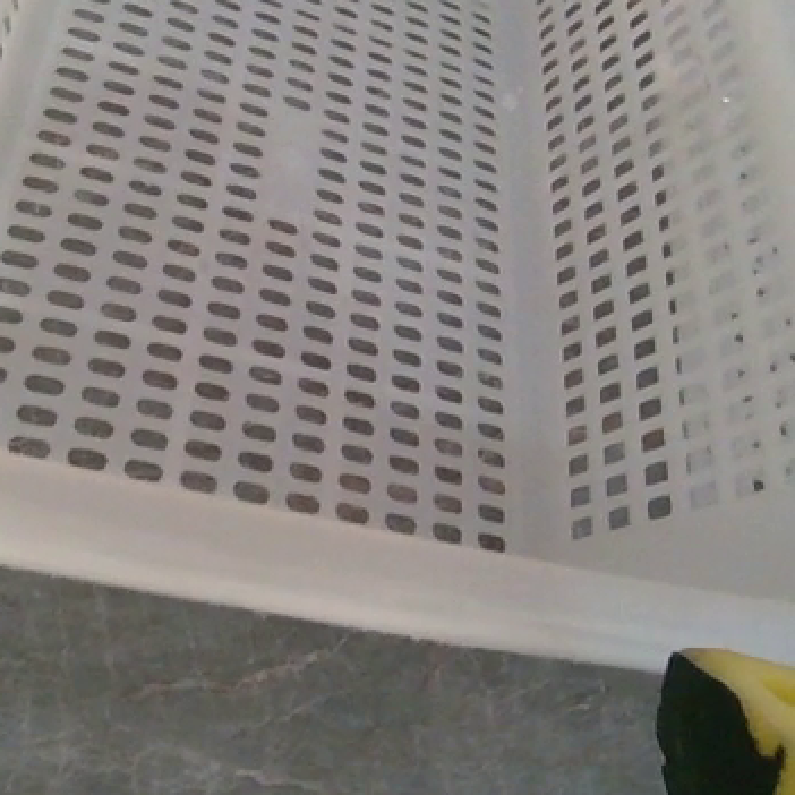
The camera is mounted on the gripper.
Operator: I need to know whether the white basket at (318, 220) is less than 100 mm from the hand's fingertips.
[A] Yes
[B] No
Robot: [B]
